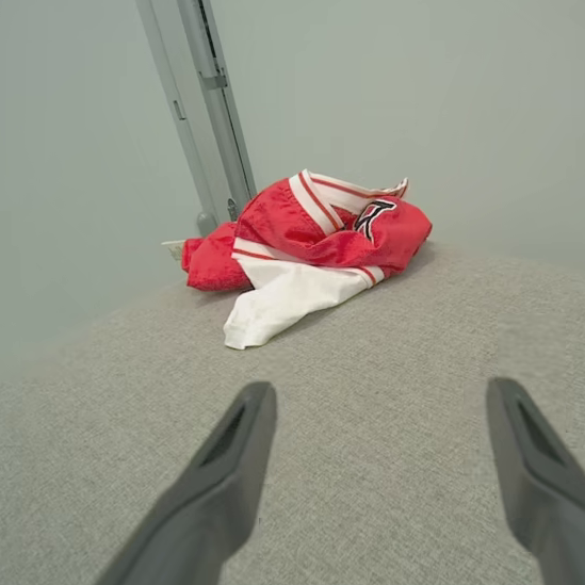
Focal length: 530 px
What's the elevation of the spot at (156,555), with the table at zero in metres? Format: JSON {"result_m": 0.137}
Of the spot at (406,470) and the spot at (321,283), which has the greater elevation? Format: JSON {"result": "spot at (321,283)"}
